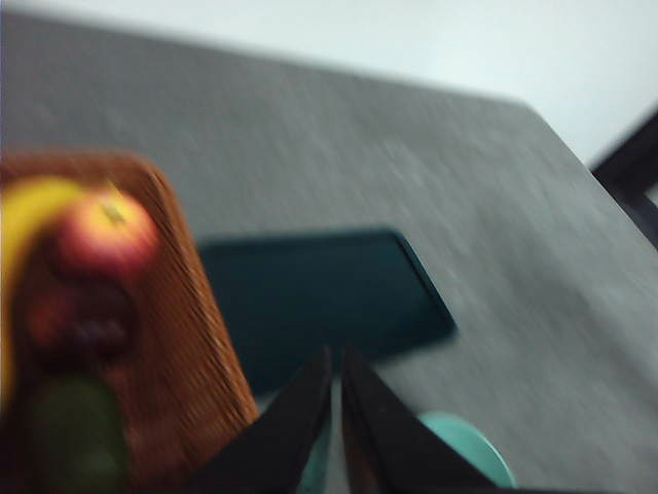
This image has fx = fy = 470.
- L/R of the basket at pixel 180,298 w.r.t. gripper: left
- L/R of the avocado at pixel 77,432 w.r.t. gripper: left
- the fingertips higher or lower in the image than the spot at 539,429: higher
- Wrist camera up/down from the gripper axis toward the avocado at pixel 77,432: down
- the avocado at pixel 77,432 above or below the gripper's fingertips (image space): below
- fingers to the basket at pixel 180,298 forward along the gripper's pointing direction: 22 centimetres
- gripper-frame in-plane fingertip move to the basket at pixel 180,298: 12 centimetres to the left / 9 centimetres down
